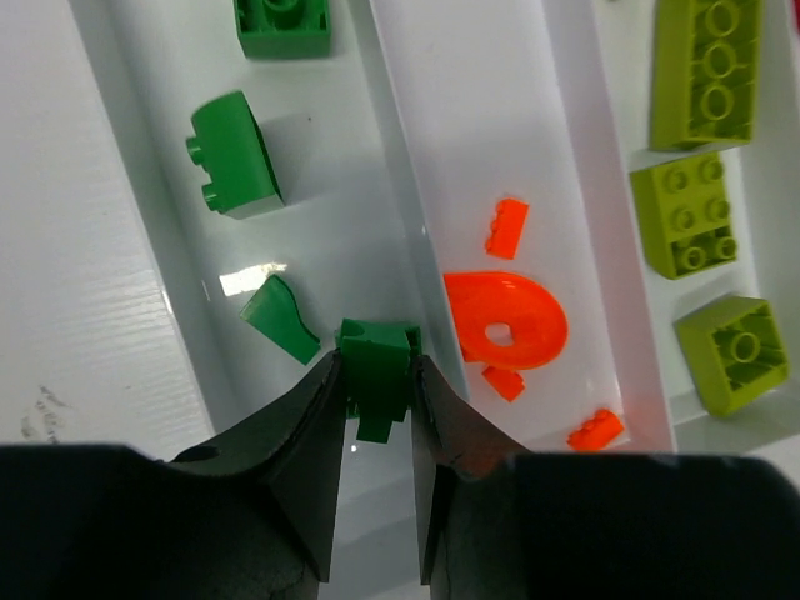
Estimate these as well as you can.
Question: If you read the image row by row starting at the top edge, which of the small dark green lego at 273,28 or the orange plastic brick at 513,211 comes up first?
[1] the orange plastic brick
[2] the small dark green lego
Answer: 2

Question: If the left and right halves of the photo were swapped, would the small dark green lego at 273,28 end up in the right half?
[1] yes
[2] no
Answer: 1

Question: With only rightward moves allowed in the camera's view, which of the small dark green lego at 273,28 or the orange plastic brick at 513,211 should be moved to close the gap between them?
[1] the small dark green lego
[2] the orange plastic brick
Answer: 1

